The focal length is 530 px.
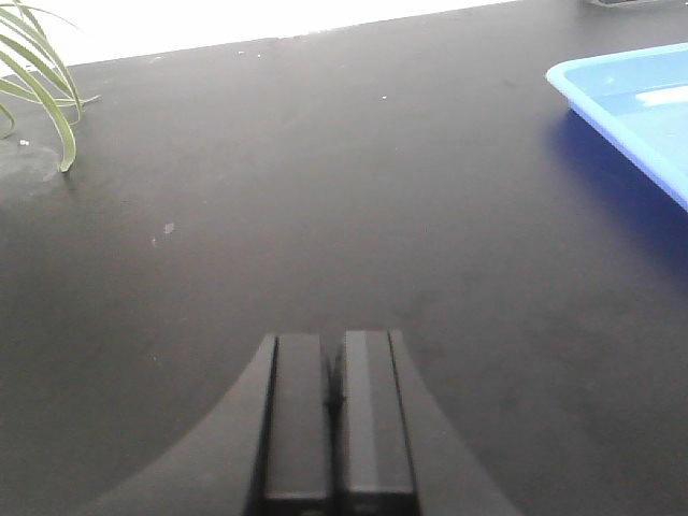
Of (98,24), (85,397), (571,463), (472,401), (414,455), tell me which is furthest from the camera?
(98,24)

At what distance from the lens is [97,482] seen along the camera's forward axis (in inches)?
9.35

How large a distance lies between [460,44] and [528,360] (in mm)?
496

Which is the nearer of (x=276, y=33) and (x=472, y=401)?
(x=472, y=401)

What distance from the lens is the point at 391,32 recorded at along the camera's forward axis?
72.7cm

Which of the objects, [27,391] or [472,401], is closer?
[472,401]

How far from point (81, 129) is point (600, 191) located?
1.729 ft

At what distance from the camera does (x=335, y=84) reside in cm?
60.1

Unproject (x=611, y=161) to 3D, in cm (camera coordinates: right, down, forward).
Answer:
(20.3, -5.4, 38.8)

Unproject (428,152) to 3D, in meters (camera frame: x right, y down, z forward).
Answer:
(0.080, -0.070, 0.442)

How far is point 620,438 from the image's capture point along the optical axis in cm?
22.0

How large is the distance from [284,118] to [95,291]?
10.68 inches

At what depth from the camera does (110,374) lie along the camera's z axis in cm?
28.9

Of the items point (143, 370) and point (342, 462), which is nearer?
point (342, 462)

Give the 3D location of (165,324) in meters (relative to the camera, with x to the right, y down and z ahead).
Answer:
(-0.100, 0.053, 0.315)

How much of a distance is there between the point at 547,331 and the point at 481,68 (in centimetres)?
38.9

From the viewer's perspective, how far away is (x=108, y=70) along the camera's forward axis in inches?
29.78

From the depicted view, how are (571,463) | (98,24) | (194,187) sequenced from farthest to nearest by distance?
(98,24)
(194,187)
(571,463)

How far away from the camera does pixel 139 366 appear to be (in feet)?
0.95

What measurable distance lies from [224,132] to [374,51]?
25.2 cm

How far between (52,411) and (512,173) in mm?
334

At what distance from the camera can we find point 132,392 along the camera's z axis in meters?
0.28

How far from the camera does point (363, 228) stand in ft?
1.20
